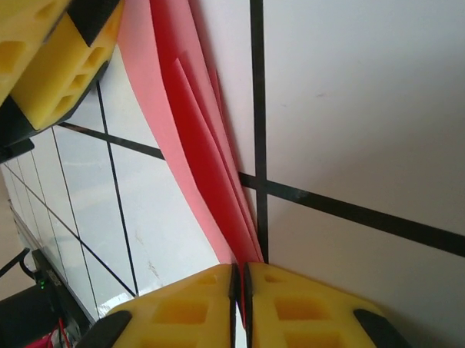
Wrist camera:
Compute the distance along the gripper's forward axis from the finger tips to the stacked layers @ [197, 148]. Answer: 0.6 in forward.
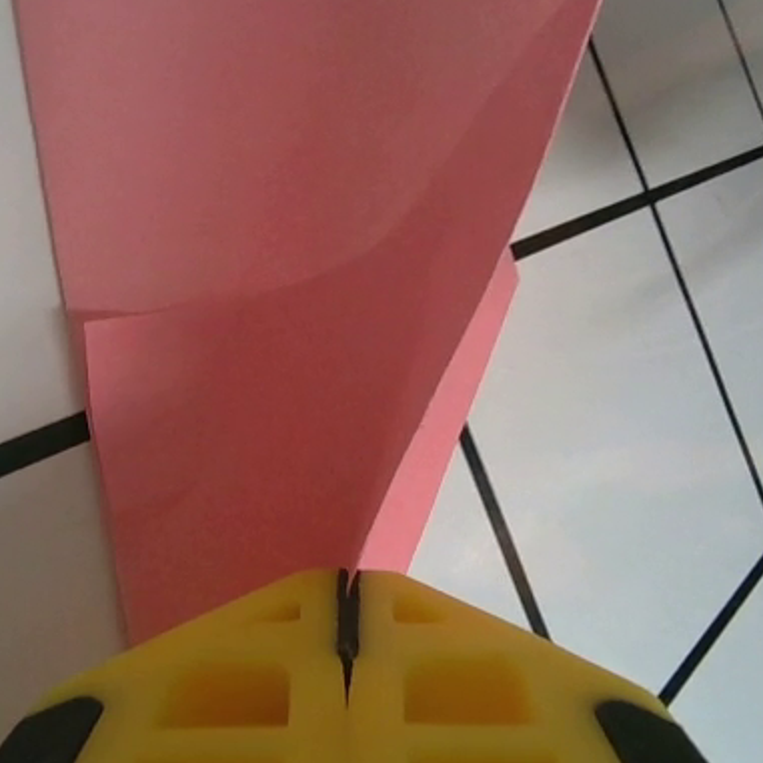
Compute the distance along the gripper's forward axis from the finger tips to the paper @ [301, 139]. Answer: 2.4 in forward.
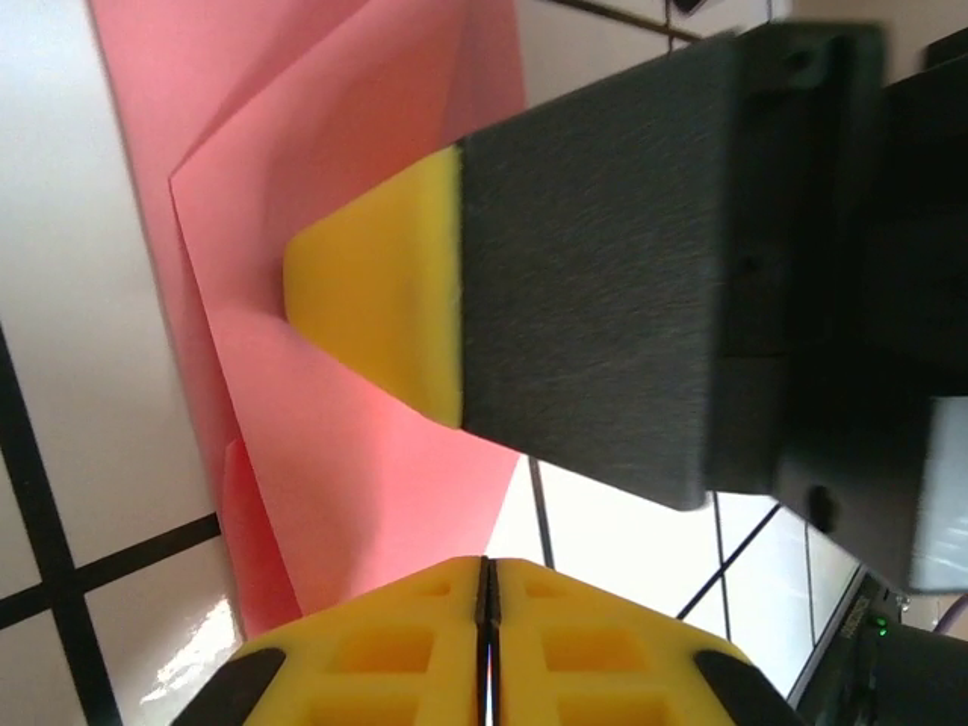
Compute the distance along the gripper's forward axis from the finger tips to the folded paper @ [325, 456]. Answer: 0.9 in forward.
